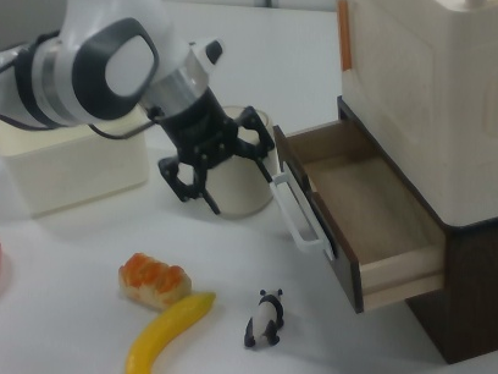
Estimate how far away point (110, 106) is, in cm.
73.8
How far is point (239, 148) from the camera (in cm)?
91.8
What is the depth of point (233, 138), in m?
0.916
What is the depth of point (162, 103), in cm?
83.2
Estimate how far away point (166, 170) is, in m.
0.911
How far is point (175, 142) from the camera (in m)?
0.886
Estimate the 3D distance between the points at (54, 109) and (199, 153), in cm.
21.3
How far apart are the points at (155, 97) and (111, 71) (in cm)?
10.6
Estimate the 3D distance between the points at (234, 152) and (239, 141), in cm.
2.9
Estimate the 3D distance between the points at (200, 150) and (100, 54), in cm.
22.6
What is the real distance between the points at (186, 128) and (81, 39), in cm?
18.1
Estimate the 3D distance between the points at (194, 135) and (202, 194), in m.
0.103
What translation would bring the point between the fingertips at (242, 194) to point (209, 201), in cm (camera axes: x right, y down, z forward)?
-4.2, 0.7, -2.3
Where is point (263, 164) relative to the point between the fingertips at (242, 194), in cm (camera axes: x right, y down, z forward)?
2.7, -4.0, -2.4
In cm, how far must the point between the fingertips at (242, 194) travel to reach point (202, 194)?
6.1
